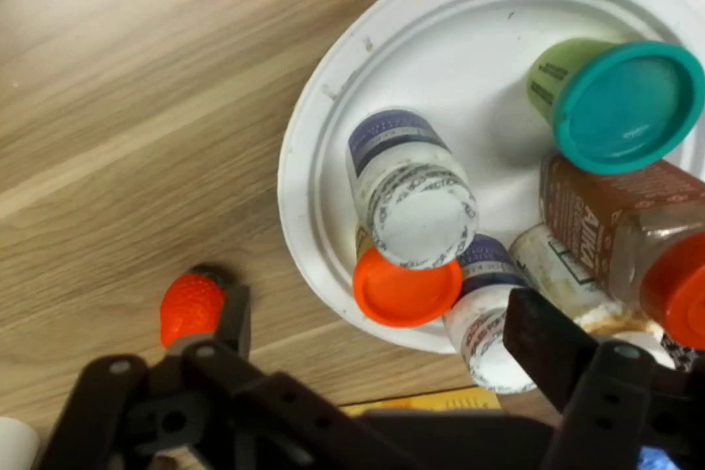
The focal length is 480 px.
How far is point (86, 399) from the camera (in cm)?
9.7
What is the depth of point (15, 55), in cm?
23.3
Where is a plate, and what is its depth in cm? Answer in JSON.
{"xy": [433, 57], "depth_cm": 22.3}
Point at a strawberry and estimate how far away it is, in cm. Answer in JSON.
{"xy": [192, 301], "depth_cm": 26.2}
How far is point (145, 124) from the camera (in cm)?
24.8
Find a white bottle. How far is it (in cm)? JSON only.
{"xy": [410, 191], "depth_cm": 16.9}
